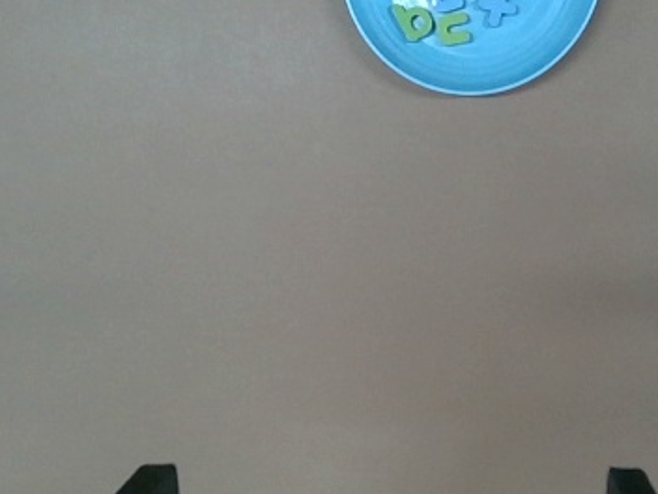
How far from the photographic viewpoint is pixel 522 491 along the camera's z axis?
0.64 meters

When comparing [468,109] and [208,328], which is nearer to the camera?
[468,109]

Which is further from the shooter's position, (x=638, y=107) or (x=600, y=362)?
(x=600, y=362)

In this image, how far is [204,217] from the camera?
641 millimetres

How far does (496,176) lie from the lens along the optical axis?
0.59m

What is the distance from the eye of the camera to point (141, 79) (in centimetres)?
62.6

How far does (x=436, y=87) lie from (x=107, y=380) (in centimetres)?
39.6

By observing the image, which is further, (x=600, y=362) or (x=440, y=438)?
(x=440, y=438)

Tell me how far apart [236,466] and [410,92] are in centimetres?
37.3

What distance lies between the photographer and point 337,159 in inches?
23.96

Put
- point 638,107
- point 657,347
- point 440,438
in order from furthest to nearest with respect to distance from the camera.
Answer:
point 440,438, point 657,347, point 638,107

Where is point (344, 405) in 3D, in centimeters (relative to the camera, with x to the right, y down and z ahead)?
(1.6, 14.1, 65.4)

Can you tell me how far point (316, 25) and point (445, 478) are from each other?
409mm

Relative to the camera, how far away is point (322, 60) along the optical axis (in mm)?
594

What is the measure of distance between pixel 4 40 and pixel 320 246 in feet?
1.02

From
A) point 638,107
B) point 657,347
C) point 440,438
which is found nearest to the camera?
point 638,107

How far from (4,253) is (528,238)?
0.46 meters

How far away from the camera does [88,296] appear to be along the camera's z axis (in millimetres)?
677

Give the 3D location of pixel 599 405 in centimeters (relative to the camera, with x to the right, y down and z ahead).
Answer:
(23.6, 13.9, 61.0)

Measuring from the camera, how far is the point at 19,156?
2.168ft

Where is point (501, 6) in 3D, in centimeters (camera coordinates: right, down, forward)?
(13.6, -18.9, 55.2)

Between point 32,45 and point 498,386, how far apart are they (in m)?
0.49

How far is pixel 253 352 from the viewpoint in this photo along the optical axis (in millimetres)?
660
